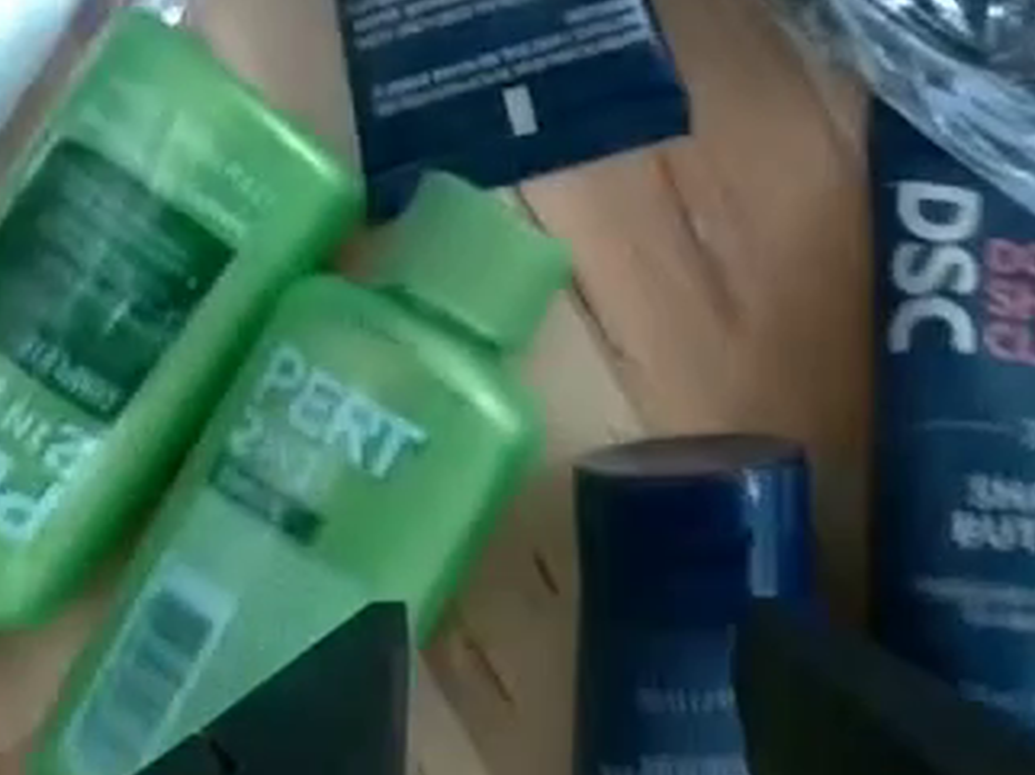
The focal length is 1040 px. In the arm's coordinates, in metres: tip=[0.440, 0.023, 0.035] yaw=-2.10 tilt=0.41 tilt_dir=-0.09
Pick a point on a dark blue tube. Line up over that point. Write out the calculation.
Dark blue tube: at (689, 731)
Going straight down, the gripper lands at: (605, 608)
Gap right in the image ≈ 0.010 m
Gap up in the image ≈ -0.016 m
Image right, in the arm's axes = (cos(yaw), sin(yaw)) = (cos(-2.10), sin(-2.10)) = (-0.505, -0.863)
Image up, in the arm's axes = (-sin(yaw), cos(yaw)) = (0.863, -0.505)
Move = gap right * image right + gap up * image up = 0.010 * (-0.505, -0.863) + (-0.016) * (0.863, -0.505) = (-0.019, -0.001) m
Target = tip + move = (0.440, 0.023) + (-0.019, -0.001) = (0.421, 0.022) m
Distance to move = sqrt((-0.019)^2 + (-0.001)^2) = 0.019 m
Lined up before the move (within 0.02 m)? 0.019 < 0.02, so yes
